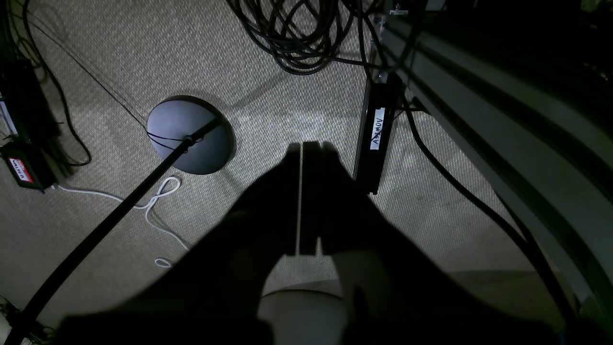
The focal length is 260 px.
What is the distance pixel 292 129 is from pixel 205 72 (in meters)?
0.12

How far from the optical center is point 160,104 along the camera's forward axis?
1.113 ft

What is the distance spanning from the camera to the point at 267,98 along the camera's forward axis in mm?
324

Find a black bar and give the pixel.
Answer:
(376, 132)

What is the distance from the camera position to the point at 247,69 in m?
0.31

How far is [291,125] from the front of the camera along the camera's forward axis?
1.112ft

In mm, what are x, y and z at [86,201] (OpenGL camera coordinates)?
(-376, -45, -431)

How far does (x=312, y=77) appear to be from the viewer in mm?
304

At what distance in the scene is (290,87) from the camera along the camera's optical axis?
1.030 ft

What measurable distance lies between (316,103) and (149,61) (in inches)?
8.30

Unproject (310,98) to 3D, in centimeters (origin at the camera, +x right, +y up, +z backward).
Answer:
(-0.1, 9.3, -31.9)

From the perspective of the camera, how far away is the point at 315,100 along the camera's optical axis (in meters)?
0.32

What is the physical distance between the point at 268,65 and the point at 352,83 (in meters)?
0.10

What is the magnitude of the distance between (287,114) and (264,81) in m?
0.05

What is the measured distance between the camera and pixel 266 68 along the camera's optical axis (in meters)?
0.30
